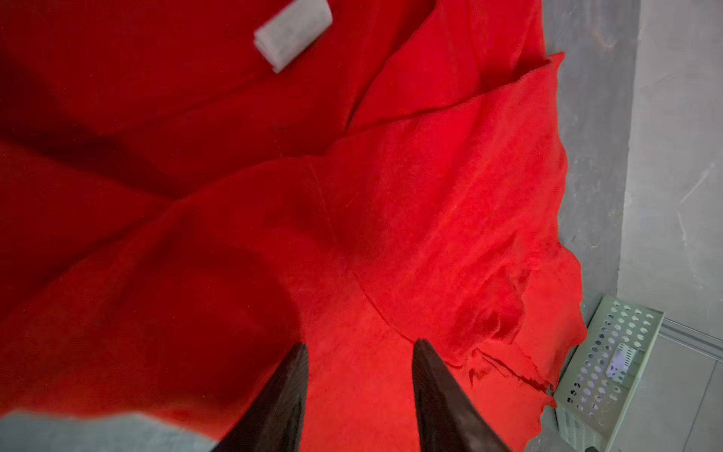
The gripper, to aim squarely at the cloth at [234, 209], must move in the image up.
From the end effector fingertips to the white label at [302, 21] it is 11.1 centimetres.
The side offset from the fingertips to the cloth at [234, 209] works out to 3.9 centimetres to the left.
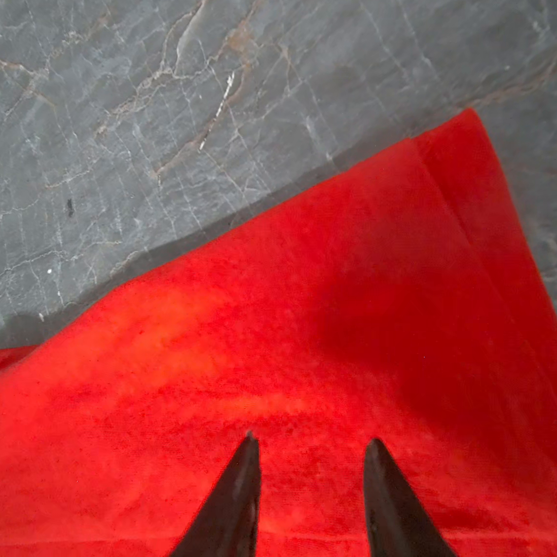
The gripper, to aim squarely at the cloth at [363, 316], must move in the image up.
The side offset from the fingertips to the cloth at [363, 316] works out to 1.9 centimetres to the right.
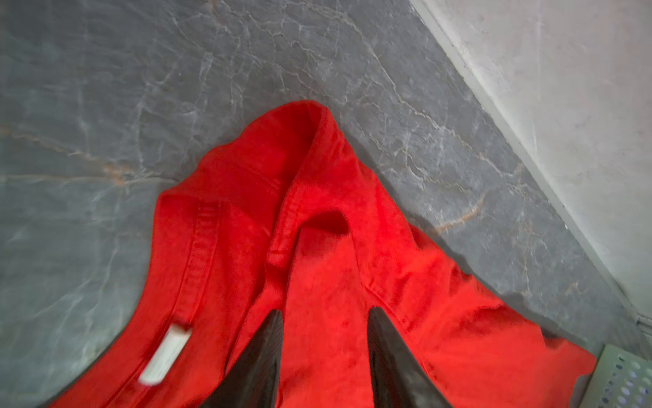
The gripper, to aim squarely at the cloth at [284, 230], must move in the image up.
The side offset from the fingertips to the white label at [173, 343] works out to 7.6 centimetres to the left.
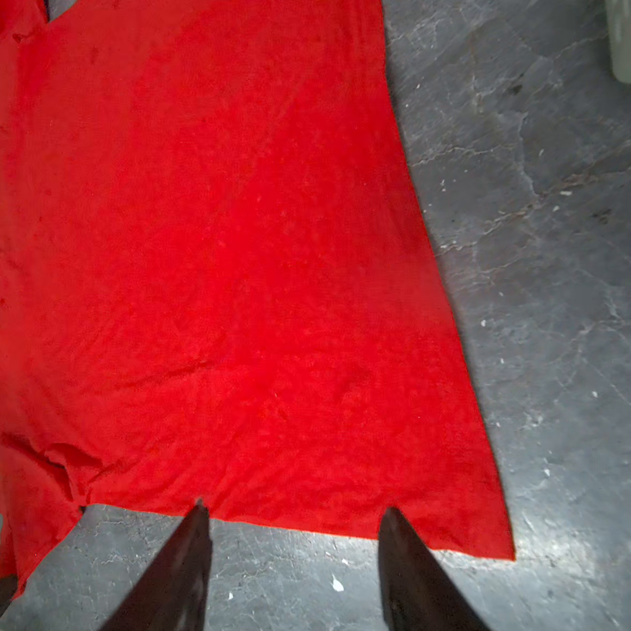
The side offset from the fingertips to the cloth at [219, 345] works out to 5.8 centimetres to the left.
